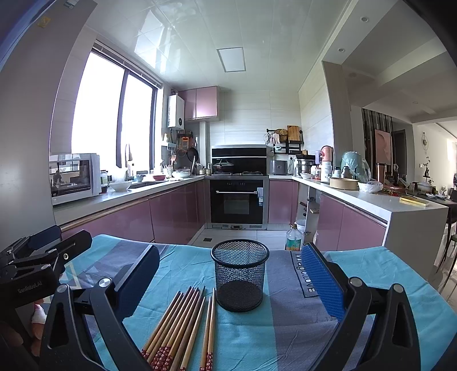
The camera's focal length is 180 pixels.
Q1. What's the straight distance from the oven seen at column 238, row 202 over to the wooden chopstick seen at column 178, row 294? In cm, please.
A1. About 216.8 cm.

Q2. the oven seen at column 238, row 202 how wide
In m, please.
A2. About 0.795 m.

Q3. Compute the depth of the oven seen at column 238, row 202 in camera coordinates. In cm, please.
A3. About 242.1 cm.

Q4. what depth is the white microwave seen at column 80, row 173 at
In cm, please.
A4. About 65.3 cm.

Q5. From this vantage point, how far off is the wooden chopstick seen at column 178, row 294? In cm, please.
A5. About 26.6 cm.

